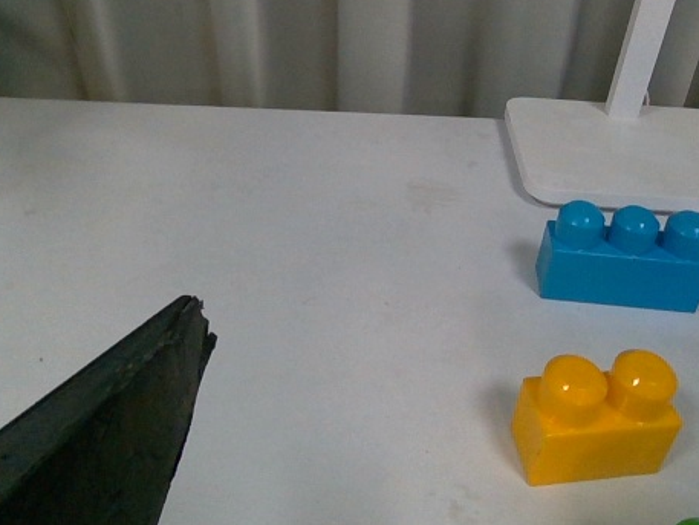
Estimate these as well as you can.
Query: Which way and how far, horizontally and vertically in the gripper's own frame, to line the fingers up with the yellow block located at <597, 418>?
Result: It's 7.5 cm right and 13.7 cm down in the gripper's frame.
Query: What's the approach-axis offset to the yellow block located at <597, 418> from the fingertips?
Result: 9.7 cm.
